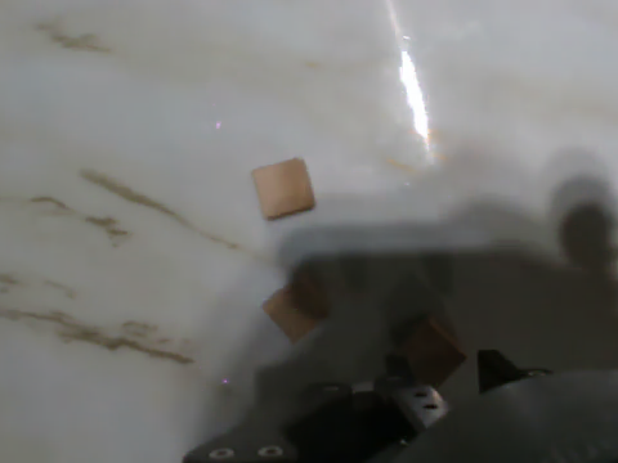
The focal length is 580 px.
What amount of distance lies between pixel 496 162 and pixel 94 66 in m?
0.17

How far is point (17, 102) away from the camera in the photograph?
25.0cm

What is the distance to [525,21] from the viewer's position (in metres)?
0.23

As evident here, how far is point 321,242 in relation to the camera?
9.58 inches

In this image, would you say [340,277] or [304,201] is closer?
[304,201]

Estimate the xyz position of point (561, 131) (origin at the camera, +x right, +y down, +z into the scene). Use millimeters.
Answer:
(102, -40, 230)

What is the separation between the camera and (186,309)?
0.25 m

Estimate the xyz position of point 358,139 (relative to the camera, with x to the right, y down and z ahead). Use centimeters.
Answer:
(2.0, -3.8, 23.8)

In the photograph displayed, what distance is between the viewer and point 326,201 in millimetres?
242

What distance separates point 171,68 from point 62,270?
0.10m

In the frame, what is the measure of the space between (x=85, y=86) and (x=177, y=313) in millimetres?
101

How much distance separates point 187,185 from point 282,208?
1.88 inches

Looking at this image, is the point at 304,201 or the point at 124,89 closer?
the point at 304,201

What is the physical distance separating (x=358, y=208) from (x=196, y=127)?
0.07m

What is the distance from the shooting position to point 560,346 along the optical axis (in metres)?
0.24

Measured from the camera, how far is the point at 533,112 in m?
0.23

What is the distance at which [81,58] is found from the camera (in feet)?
0.81

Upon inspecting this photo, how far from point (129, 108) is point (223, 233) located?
64 mm

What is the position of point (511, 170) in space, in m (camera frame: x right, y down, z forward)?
(0.083, -0.025, 0.233)

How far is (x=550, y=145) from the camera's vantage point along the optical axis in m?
0.23
